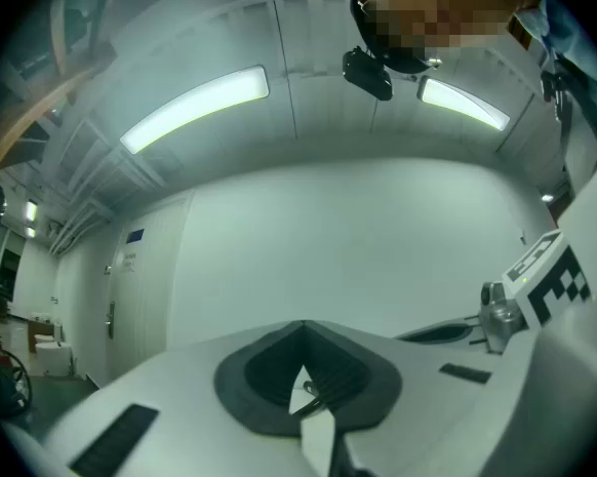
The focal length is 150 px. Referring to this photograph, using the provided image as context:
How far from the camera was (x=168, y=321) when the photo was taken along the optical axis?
662 mm

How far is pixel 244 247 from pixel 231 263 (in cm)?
11.0

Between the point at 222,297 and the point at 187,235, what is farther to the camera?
the point at 187,235

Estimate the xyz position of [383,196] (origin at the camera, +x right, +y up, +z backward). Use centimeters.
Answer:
(53.9, 27.4, -90.3)

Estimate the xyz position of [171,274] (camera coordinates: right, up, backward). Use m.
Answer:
(-0.775, -0.212, -0.782)

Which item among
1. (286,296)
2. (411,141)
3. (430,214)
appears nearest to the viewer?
(286,296)

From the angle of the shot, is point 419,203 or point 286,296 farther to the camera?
point 419,203

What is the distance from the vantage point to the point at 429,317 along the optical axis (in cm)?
57.3

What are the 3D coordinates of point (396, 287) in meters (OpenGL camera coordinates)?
(0.479, -0.239, -0.659)

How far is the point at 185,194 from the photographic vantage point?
105.7 centimetres

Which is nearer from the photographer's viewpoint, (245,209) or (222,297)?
(222,297)

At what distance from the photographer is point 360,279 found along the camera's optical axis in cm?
69.7

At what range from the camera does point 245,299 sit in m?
0.705

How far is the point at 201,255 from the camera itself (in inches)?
32.26

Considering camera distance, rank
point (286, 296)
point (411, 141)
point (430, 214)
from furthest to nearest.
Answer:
point (411, 141), point (430, 214), point (286, 296)

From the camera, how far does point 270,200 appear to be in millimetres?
948

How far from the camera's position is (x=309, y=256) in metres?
0.769

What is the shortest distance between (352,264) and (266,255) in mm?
440

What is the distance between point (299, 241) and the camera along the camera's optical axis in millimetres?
810

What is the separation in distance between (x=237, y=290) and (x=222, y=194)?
682 millimetres

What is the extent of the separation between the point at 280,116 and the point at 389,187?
3.437 feet

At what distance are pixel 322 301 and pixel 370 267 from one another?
0.959 ft

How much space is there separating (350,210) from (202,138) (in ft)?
4.659
